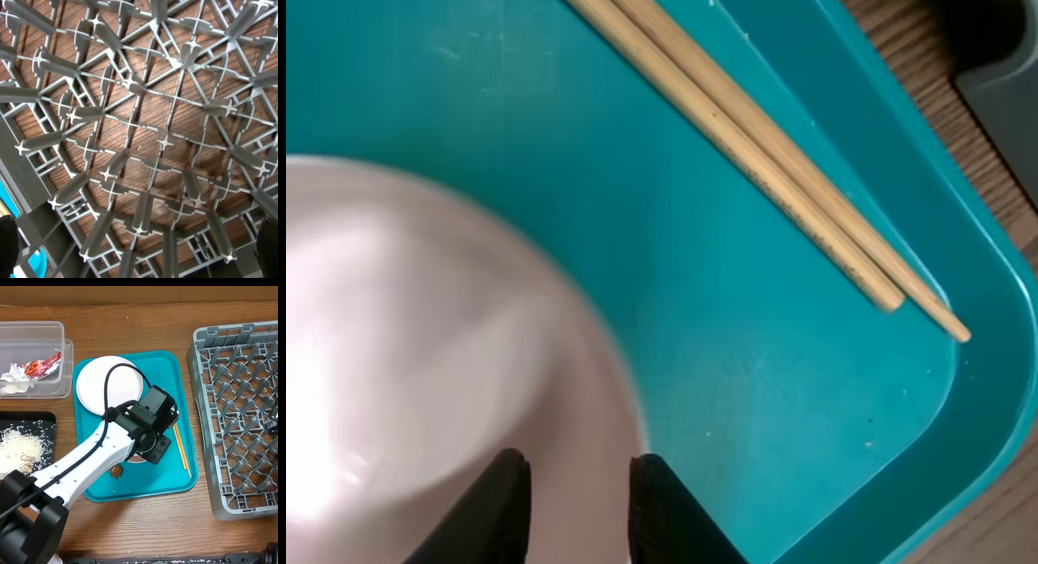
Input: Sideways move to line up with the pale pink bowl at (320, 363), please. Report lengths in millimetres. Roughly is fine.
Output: Close to 64 millimetres left.
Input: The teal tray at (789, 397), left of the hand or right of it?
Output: Right, that's it.
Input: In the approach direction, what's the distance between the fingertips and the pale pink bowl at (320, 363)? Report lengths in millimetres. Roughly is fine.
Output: 45 millimetres.
